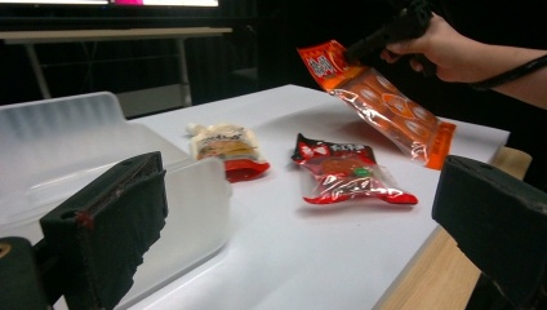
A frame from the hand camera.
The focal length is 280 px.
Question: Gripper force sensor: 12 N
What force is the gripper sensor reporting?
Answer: 12 N

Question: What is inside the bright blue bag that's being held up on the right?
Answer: The bag there is orange, not blue.

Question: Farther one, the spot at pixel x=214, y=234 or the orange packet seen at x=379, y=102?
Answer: orange packet seen at x=379, y=102

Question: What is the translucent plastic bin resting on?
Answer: The translucent plastic bin is on the white tabletop.

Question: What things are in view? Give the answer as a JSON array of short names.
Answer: ["table", "plastic bin", "snack packets", "hand", "black handheld device", "gripper jaws"]

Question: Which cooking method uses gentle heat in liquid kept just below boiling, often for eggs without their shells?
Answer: Poaching

